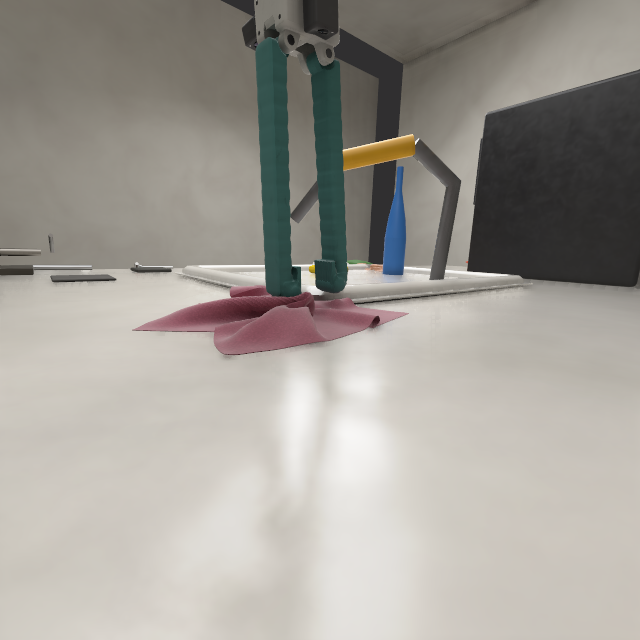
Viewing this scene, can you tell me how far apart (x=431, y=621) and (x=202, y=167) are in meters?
3.00

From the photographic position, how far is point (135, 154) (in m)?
2.36

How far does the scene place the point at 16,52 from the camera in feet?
6.29

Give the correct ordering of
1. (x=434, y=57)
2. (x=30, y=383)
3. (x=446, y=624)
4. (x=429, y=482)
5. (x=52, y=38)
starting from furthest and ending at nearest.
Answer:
(x=434, y=57)
(x=52, y=38)
(x=30, y=383)
(x=429, y=482)
(x=446, y=624)

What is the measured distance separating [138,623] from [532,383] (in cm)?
25.0

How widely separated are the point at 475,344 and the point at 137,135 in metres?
2.76

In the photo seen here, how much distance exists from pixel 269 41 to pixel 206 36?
290.4cm

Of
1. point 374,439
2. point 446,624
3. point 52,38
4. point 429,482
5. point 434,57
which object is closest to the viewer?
point 446,624

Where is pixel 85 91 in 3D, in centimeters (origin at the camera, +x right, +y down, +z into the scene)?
(-145.7, -142.0, 213.2)

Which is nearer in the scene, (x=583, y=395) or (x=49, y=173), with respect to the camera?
(x=583, y=395)

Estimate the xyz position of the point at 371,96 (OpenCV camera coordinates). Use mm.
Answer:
(537, -2330, 3577)

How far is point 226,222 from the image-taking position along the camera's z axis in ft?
9.33

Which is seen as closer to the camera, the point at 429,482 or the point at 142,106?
the point at 429,482

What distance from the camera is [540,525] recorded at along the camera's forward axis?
11.4 centimetres

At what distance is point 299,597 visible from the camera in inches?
3.46

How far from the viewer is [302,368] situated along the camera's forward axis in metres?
0.26

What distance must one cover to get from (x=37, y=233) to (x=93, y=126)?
76.4cm

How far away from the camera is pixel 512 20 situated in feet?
8.28

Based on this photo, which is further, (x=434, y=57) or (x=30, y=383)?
(x=434, y=57)

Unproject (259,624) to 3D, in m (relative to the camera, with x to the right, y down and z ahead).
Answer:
(-0.014, 0.072, 0.081)

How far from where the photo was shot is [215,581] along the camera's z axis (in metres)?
0.09

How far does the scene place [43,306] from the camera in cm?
46.3

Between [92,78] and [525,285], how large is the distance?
2713 mm
